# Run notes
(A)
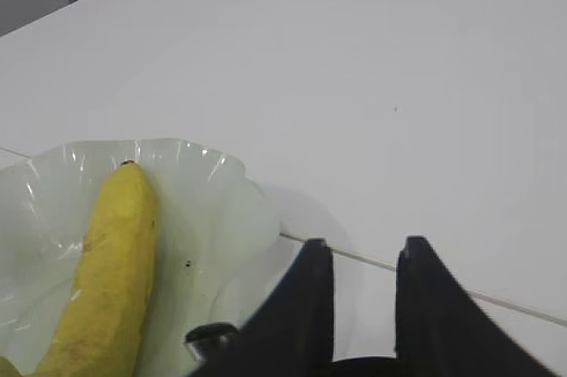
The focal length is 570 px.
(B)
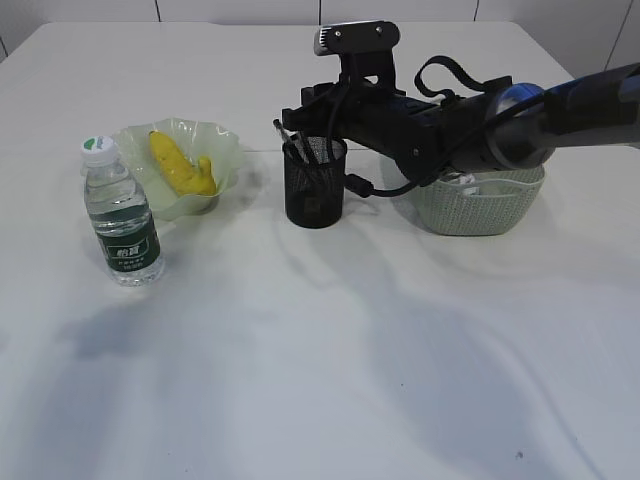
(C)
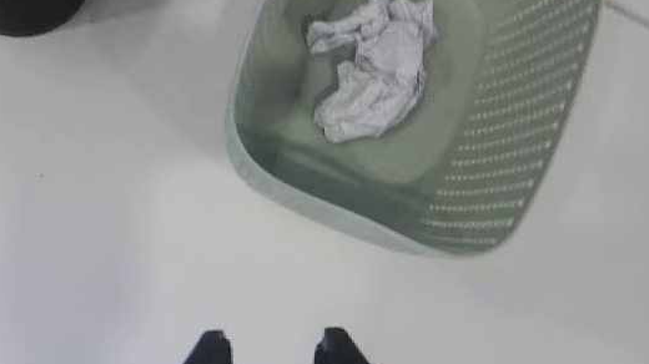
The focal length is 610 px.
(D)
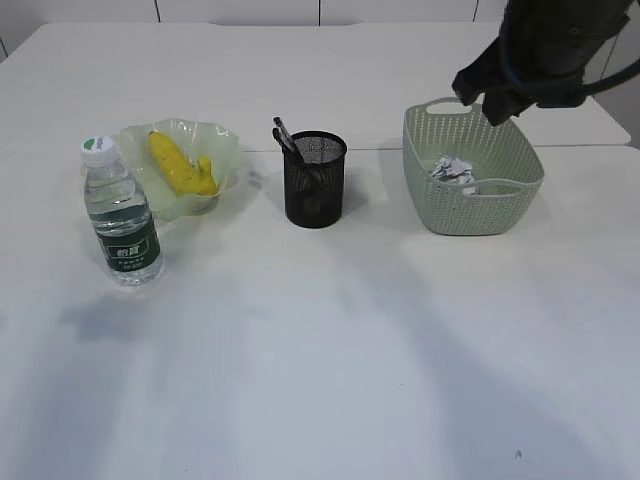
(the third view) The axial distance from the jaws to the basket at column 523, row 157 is 19.0 cm.
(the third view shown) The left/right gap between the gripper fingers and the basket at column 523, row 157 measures 13.0 cm to the right.
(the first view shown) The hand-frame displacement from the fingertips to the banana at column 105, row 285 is 13.1 cm to the left, 12.1 cm down and 14.3 cm forward.
